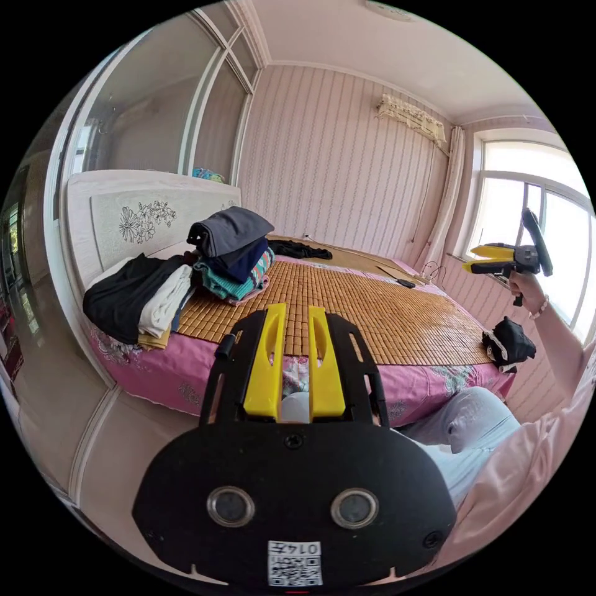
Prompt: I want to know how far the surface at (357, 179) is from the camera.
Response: 5.8ft.

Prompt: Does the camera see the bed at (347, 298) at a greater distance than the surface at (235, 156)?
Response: No.

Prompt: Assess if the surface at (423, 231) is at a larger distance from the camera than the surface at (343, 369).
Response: Yes.

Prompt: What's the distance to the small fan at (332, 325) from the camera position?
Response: Not in view.

